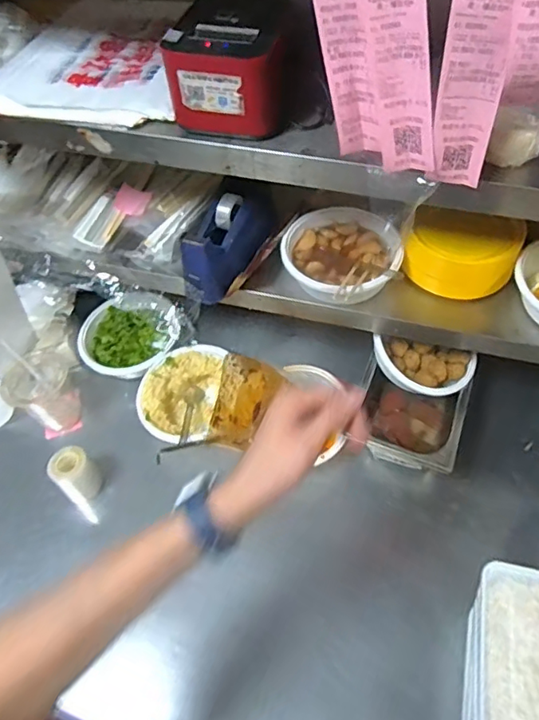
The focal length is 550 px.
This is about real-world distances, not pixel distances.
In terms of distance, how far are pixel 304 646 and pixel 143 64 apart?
2.514ft

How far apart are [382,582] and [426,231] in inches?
19.00

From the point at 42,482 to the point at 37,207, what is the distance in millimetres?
414

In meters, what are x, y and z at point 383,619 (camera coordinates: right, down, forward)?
(0.153, 0.324, 0.789)

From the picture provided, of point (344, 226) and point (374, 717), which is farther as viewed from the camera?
point (344, 226)

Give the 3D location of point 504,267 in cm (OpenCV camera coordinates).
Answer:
(32.3, -12.8, 72.0)

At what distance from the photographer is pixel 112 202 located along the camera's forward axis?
89.0 centimetres

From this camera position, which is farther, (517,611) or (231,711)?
(231,711)

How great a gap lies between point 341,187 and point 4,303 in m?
0.56

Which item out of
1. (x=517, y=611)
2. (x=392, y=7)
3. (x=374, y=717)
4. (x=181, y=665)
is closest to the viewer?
(x=392, y=7)

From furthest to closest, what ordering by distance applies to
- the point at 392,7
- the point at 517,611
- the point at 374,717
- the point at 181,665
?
the point at 181,665 > the point at 374,717 > the point at 517,611 > the point at 392,7

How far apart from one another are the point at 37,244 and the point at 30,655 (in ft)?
1.91

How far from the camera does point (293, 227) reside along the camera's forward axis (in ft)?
2.61

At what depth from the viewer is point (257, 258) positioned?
0.77 meters

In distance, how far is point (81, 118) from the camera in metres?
0.62

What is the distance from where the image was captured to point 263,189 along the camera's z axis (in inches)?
31.05

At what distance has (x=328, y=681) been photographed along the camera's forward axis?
75.6 centimetres

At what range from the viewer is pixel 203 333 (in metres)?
1.00

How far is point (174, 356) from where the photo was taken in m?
0.96

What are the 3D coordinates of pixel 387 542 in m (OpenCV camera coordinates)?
(0.175, 0.252, 0.855)

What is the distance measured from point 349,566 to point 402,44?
2.239 feet

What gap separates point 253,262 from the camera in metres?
0.76
